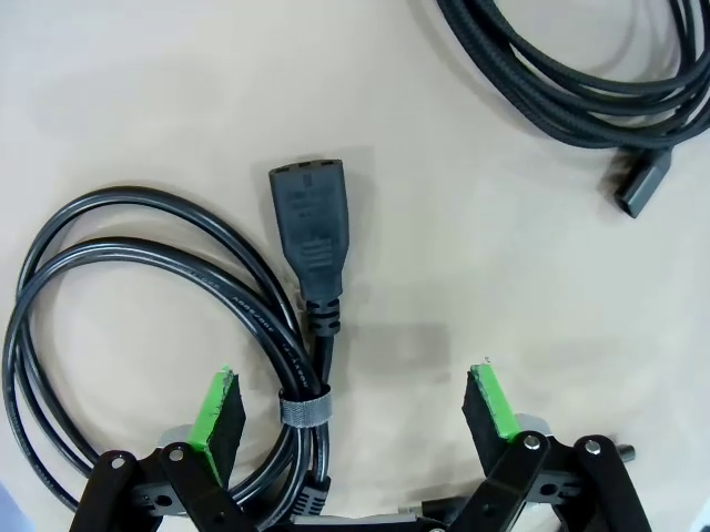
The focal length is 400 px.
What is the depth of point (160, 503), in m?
0.087
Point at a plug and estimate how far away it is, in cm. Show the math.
Pixel: (308, 196)
Endpoints: (284, 252), (348, 245)
Span in the image = √((348 - 284)² + (252 - 245)²) = 64 px
Real span ≈ 2.0 cm
Distance from the camera = focal length × real span / span in the image = 400 × 2.0 / 64 = 12.5 cm
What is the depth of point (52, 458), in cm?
16.2
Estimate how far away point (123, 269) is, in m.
0.138
